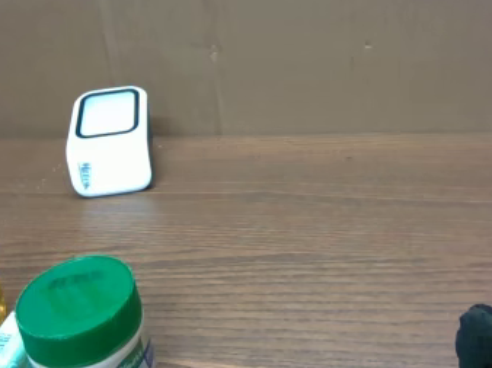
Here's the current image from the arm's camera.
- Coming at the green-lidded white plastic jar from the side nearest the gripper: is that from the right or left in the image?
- right
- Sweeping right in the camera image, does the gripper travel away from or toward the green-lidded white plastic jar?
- away from
